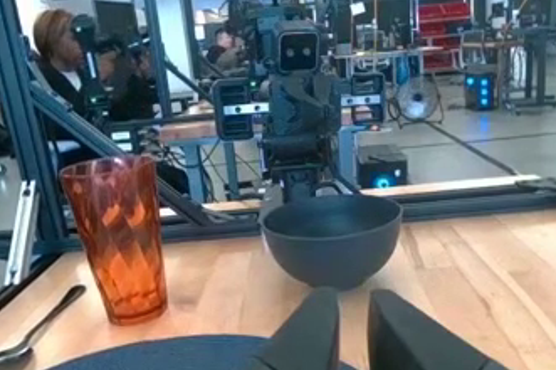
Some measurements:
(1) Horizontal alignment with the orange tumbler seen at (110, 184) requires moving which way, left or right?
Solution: left
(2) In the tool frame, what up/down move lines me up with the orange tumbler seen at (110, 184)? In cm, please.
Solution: down 8.8 cm
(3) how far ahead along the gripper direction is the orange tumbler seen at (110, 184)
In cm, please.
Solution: ~39.7 cm
